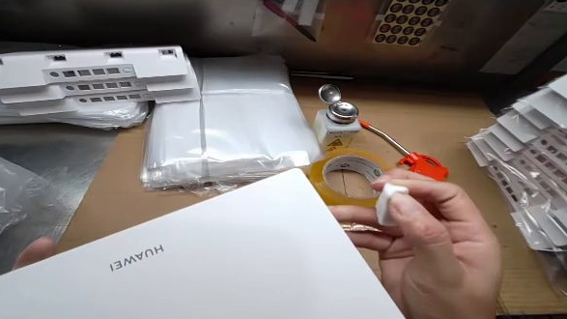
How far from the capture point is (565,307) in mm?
345

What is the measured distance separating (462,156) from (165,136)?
0.464 meters

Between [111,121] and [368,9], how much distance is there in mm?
455

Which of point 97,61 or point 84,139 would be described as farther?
point 84,139

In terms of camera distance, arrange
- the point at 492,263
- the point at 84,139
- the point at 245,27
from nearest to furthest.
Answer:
the point at 492,263, the point at 84,139, the point at 245,27

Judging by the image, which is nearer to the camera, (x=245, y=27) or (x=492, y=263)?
(x=492, y=263)

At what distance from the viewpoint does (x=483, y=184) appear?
0.458 meters

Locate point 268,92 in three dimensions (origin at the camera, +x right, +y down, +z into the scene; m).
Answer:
(-0.024, -0.144, 0.480)

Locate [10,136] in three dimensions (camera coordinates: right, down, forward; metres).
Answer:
(-0.389, -0.044, 0.438)

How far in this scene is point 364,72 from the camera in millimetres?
592

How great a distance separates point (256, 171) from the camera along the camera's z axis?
39.2 centimetres

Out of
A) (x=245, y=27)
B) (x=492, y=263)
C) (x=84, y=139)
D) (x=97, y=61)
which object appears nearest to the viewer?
(x=492, y=263)

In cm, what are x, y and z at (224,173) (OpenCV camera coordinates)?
(-7.4, 2.3, 38.8)

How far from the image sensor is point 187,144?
1.292 feet

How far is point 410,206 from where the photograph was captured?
168 mm

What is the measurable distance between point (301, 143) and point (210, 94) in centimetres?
17.8

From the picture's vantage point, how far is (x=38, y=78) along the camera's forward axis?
358 mm

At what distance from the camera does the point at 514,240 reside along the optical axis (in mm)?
401

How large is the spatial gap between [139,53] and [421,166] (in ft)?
1.433

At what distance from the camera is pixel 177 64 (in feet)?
1.294

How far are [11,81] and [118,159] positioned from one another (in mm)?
164

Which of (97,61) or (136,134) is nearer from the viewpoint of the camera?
(97,61)

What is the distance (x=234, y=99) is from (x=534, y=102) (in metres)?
0.395
